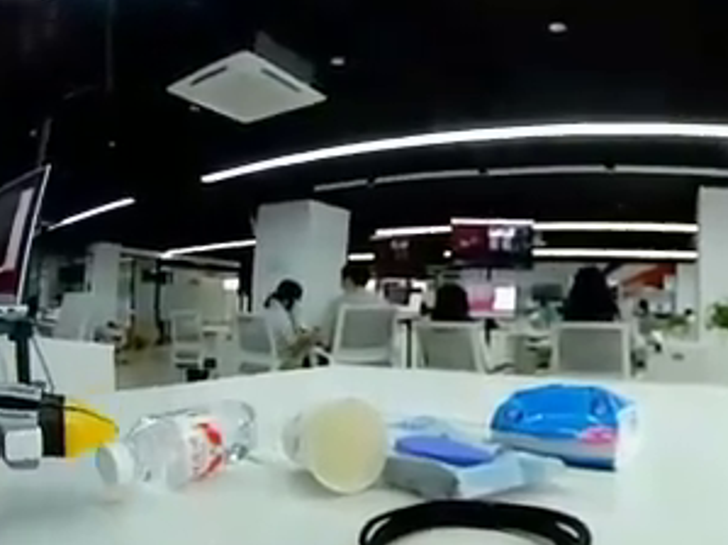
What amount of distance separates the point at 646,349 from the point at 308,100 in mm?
3062

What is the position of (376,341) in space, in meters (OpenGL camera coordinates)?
(0.080, -0.462, -3.506)

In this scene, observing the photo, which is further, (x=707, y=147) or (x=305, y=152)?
(x=305, y=152)

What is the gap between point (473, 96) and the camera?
4.006 m

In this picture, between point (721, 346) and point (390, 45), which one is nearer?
point (721, 346)

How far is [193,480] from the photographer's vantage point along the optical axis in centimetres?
42.6

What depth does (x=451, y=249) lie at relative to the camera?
12.711ft

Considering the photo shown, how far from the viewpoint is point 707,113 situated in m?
3.437

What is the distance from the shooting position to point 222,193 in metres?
5.864

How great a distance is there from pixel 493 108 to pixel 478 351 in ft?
7.308

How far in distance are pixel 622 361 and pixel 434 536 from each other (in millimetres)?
2632

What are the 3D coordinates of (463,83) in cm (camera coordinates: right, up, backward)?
(68.3, 147.8, -383.6)

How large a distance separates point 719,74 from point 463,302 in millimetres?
2488

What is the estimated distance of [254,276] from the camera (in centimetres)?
574.3

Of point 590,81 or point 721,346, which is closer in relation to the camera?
point 721,346

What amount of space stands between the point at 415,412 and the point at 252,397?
0.307 meters

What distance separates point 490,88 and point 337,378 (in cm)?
332.6

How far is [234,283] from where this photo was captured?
5.872 metres

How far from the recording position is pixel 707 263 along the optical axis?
162.19 inches

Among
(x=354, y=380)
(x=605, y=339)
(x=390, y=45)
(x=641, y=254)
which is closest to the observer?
(x=354, y=380)

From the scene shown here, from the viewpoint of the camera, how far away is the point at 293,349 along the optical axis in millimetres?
3629

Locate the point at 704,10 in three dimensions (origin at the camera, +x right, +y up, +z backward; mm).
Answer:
(1834, 1686, -2349)

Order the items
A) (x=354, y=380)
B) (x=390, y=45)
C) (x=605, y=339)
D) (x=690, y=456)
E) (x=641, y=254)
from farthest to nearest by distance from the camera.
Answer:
(x=641, y=254)
(x=390, y=45)
(x=605, y=339)
(x=354, y=380)
(x=690, y=456)
